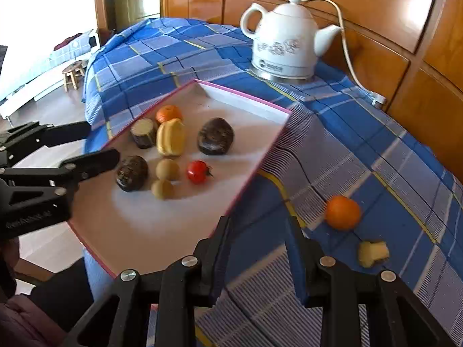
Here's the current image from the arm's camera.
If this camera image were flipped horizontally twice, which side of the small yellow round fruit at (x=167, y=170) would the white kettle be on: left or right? right
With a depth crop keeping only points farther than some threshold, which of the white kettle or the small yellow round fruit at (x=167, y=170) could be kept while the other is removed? the white kettle
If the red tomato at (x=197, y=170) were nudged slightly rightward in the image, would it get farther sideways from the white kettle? no
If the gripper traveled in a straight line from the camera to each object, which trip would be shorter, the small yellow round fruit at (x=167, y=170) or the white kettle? the small yellow round fruit
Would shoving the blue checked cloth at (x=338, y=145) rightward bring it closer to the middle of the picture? no
